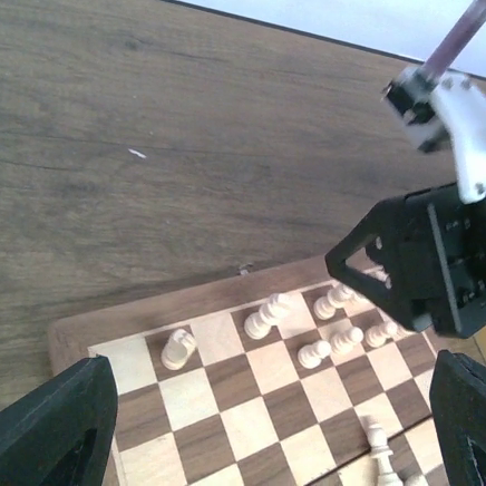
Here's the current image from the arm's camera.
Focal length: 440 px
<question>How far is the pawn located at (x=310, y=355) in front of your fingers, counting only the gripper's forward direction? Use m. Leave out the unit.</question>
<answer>0.162</answer>
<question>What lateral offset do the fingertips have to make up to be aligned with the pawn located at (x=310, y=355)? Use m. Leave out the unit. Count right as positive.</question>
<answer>0.026</answer>
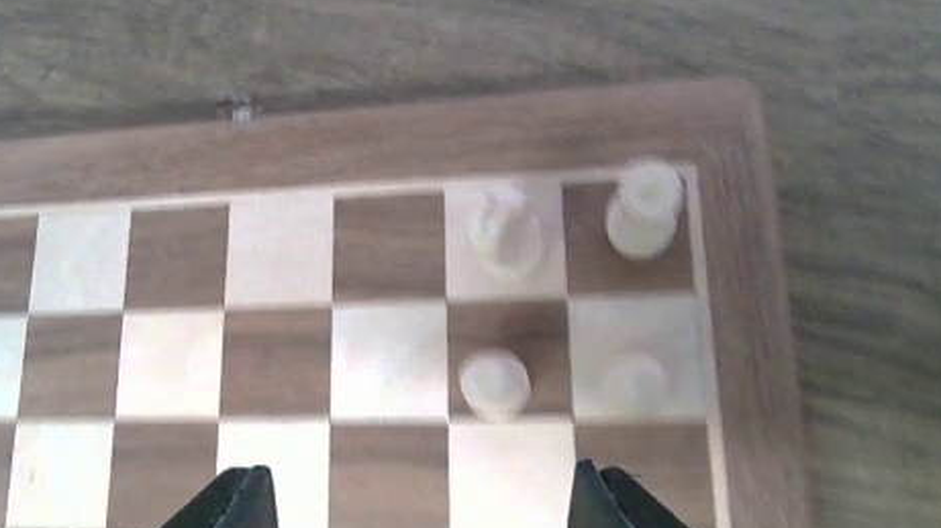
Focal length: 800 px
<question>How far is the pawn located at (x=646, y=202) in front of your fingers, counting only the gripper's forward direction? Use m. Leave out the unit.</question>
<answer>0.085</answer>
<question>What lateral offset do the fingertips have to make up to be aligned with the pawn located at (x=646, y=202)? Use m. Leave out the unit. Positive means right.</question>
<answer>0.048</answer>
